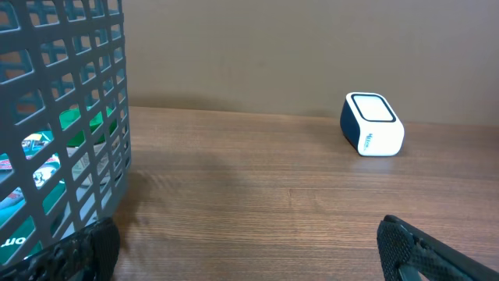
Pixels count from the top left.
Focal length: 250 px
To aim the arm at the basket at (63, 30), jog it 0.127m left and 0.065m up.
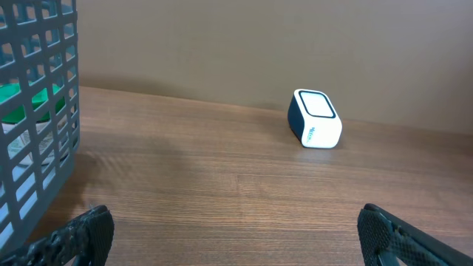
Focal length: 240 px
To aim the arm at the basket at (38, 29), jog it 0.166m left and 0.063m up.
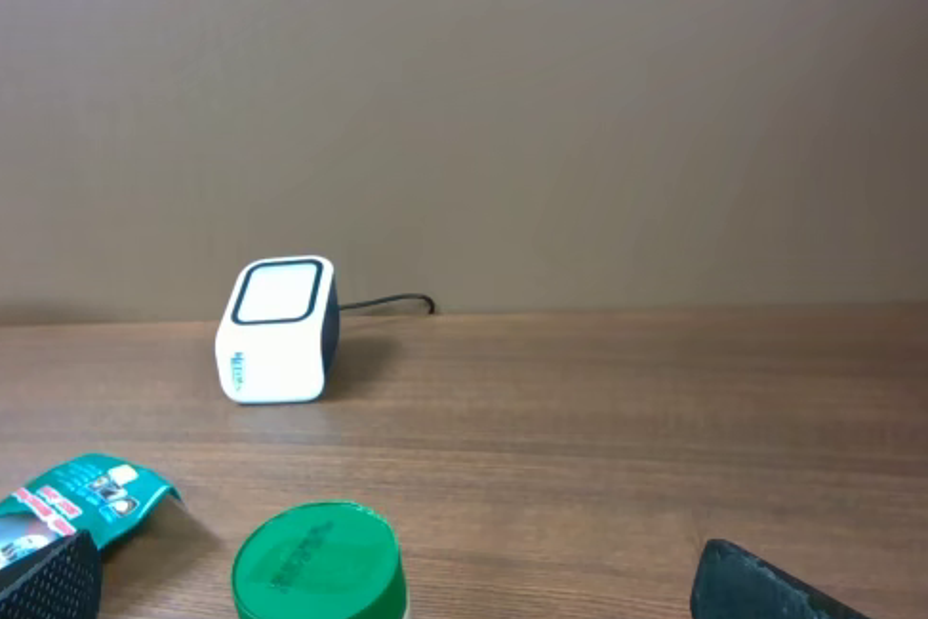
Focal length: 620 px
To aim the arm at the green-lidded jar at (319, 579), jog it 0.029m left and 0.103m down.
